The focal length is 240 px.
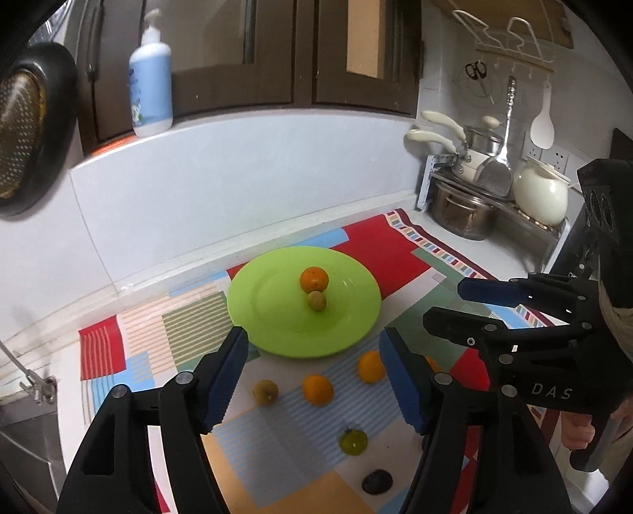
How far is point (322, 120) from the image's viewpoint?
13.72 inches

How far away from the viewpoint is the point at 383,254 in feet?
1.482

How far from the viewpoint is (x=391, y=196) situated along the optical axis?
0.563m

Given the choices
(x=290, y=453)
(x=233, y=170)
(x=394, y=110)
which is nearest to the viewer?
(x=290, y=453)

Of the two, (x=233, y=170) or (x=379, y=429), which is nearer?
(x=379, y=429)

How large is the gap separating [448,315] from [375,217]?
43.8cm

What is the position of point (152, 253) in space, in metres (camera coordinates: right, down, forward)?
(-0.239, -0.022, 0.304)

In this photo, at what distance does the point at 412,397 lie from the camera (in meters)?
0.071

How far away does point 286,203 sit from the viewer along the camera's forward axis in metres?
0.405

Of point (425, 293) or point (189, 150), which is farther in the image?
point (425, 293)

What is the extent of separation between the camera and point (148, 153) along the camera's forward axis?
0.752ft

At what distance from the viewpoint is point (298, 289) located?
1.200ft

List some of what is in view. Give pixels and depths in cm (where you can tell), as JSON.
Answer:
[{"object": "soap bottle", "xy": [151, 75]}, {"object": "rack", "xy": [475, 190], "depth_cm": 45.4}, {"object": "brownish fruit", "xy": [265, 392], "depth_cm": 22.2}, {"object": "small brownish-green fruit", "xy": [317, 301], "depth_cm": 32.2}, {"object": "green plate", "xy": [356, 312], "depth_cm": 32.6}]

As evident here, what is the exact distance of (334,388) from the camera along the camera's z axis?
9.85 inches

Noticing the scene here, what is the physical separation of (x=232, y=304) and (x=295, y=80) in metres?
0.393

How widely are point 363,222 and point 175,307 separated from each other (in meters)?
0.403

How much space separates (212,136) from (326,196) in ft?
0.799

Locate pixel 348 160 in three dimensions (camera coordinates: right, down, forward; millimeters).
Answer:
(66, -206, 429)
